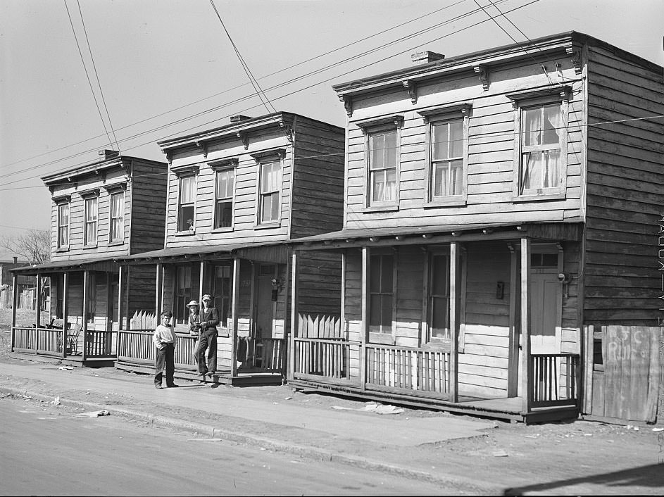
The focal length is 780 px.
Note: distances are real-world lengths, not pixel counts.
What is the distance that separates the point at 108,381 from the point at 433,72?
1150 centimetres

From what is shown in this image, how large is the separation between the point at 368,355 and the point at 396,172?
14.1ft

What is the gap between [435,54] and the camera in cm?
1838

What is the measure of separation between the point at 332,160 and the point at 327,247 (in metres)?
5.49

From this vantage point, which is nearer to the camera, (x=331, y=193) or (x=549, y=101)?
(x=549, y=101)

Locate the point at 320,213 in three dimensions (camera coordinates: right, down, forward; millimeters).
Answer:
(-334, -974, 21688)

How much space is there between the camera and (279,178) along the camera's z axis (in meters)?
21.5

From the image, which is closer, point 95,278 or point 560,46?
point 560,46

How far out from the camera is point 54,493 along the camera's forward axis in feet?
25.2

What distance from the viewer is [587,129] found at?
1412 centimetres

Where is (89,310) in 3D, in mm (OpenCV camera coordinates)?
(-9416, 2395, 30172)

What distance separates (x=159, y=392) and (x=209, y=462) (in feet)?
28.0

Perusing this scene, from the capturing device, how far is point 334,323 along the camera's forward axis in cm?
1875

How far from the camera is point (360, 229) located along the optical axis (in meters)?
18.3

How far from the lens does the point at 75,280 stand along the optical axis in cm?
3130

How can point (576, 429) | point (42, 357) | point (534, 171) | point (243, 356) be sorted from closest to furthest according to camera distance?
point (576, 429)
point (534, 171)
point (243, 356)
point (42, 357)

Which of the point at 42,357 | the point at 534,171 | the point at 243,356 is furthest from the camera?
the point at 42,357

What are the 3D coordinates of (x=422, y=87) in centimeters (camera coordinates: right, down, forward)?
(202, -360, 1736)

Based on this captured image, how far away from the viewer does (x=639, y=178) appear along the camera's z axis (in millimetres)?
15094

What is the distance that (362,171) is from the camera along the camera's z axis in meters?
18.6

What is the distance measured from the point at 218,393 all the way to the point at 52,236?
744 inches

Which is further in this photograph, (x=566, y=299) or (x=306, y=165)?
(x=306, y=165)

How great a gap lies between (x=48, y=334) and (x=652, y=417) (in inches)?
874
